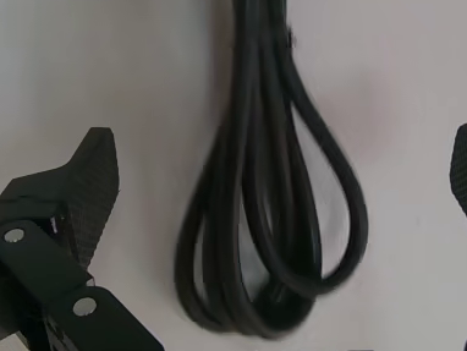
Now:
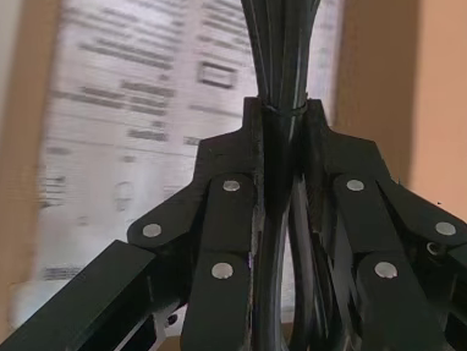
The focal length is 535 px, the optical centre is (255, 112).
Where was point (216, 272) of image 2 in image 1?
on the gripper
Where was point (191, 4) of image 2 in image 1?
out of view
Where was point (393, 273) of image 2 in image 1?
on the gripper
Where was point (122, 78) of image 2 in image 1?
out of view
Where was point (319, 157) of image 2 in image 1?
on the gripper
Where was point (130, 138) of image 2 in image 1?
out of view
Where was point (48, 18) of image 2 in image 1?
out of view
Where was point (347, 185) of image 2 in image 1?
on the gripper
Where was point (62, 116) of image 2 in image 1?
out of view
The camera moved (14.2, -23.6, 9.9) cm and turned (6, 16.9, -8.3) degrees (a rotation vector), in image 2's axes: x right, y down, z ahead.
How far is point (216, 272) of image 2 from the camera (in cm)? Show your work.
In image 1: it moves with the camera, so can't triangulate
Estimated depth ~ 8.5 cm
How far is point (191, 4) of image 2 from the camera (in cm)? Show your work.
In image 1: out of view, so can't triangulate
Estimated depth ~ 22.1 cm
